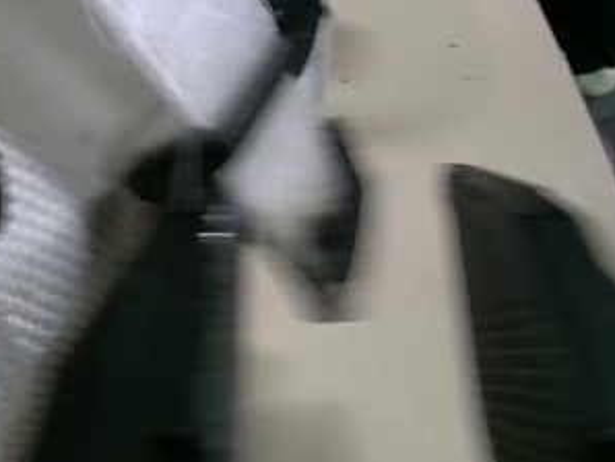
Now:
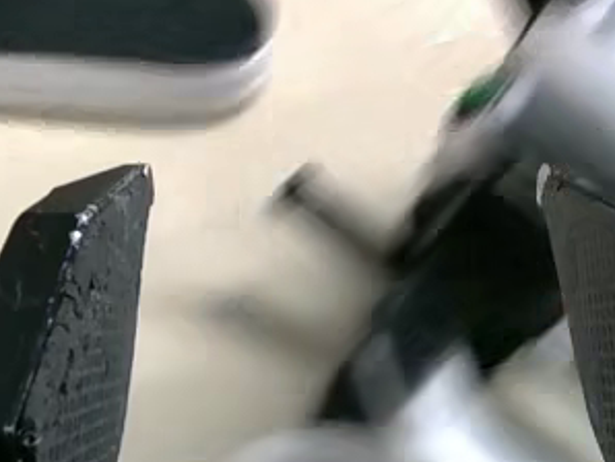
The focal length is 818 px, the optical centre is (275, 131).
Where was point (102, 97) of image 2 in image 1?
out of view
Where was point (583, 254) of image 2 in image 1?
on the gripper
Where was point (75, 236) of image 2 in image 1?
on the gripper
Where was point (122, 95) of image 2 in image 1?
out of view
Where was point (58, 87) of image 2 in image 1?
out of view
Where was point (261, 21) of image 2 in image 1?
out of view
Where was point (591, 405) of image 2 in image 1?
on the gripper
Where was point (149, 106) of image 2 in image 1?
out of view
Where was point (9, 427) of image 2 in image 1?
on the gripper
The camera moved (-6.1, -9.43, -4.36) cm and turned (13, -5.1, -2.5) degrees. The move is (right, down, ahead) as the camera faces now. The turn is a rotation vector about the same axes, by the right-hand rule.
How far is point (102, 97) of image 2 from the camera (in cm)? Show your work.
Match in image 1: out of view, so can't triangulate
Depth ≈ 29.9 cm
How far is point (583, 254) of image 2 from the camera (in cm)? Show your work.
Match in image 1: it moves with the camera, so can't triangulate
Depth ≈ 9.4 cm
